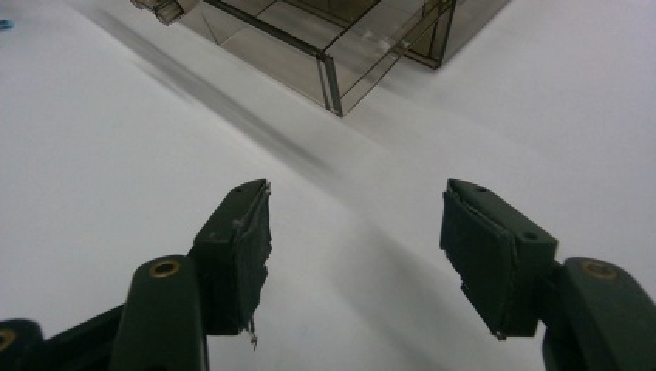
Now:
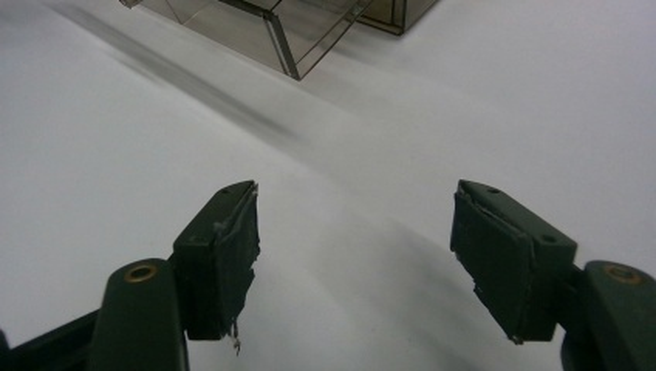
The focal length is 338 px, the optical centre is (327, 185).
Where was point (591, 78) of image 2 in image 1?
[632, 129]
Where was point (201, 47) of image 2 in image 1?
[231, 63]
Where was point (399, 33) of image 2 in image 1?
[436, 66]
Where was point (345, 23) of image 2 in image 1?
[393, 57]
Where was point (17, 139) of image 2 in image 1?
[39, 148]
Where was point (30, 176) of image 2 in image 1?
[50, 189]
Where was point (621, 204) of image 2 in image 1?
out of view
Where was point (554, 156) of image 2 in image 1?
[594, 211]
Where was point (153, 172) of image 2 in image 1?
[179, 194]
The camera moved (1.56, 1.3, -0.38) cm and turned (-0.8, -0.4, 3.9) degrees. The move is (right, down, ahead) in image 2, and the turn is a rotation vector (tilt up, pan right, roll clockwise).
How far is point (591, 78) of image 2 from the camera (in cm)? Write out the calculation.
Same point in image 1: (632, 129)
Lens distortion: small
Without the rotation = (632, 129) rotated by (0.8, 0.4, -3.9) degrees = (632, 103)
Parallax in x = 632 − 591 = 41 px
Pixels from centre = 632 − 327 = 305 px
Depth = (focal length × move right − pixels from centre × move ahead) ÷ parallax = (338 × 1.56 − 305 × (-0.38)) ÷ 41 = (527.28 − (-115.9)) ÷ 41 = 643.18 ÷ 41 = 15.7 cm
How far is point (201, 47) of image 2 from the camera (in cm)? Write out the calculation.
Same point in image 1: (231, 63)
Lens distortion: small
Without the rotation = (231, 63) rotated by (0.8, 0.4, -3.9) degrees = (225, 65)
Parallax in x = 225 − 201 = 24 px
Pixels from centre = 225 − 327 = -102 px
Depth = (focal length × move right − pixels from centre × move ahead) ÷ parallax = (338 × 1.56 − (-102) × (-0.38)) ÷ 24 = (527.28 − 38.76) ÷ 24 = 488.52 ÷ 24 = 20.4 cm
